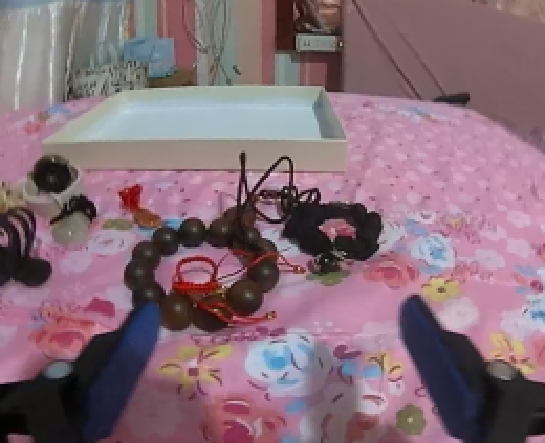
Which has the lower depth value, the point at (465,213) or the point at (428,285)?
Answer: The point at (428,285), by the look of it.
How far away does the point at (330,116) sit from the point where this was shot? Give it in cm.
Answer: It's 41.1 centimetres away.
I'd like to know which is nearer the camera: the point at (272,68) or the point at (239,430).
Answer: The point at (239,430), I think.
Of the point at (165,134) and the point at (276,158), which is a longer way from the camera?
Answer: The point at (165,134) is farther.
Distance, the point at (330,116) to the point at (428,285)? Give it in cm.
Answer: Just about 27.0 centimetres.
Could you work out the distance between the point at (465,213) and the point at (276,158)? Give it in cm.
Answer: They're about 17.8 centimetres apart.
